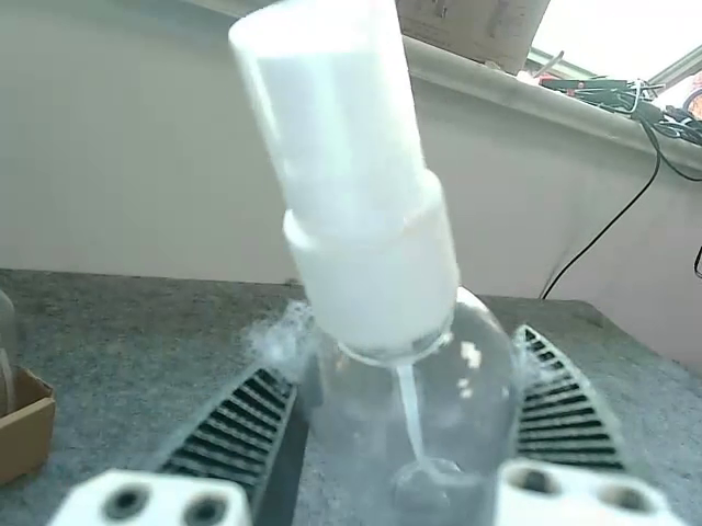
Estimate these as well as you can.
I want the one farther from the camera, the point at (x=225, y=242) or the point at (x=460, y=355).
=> the point at (x=225, y=242)
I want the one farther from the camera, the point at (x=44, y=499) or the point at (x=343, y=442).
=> the point at (x=44, y=499)
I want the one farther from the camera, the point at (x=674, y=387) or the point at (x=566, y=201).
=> the point at (x=566, y=201)
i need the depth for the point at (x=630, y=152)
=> 65.6 centimetres
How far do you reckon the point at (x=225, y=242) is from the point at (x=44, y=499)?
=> 27.9 centimetres
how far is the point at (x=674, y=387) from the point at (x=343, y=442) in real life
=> 57.8 centimetres
